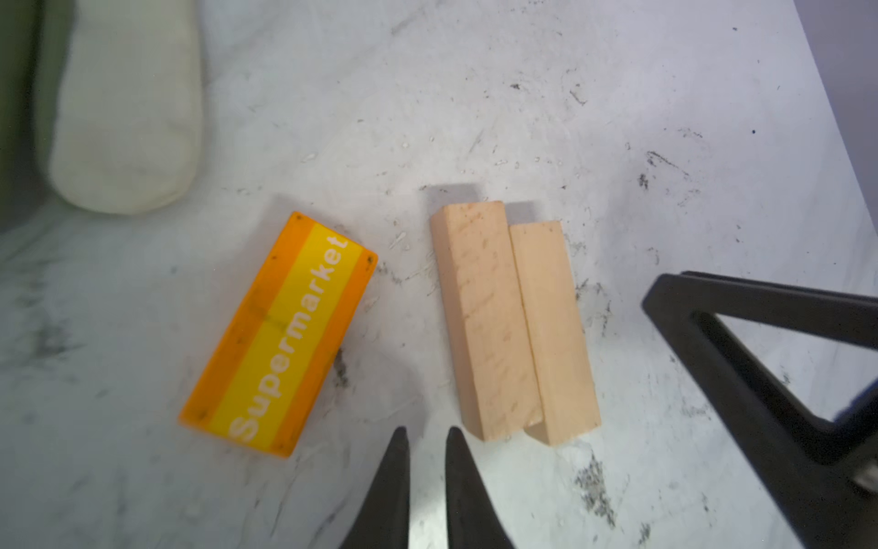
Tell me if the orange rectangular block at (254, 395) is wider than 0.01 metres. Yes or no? Yes
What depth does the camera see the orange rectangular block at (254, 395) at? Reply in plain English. The range from the camera to the orange rectangular block at (254, 395) is 0.080 metres.
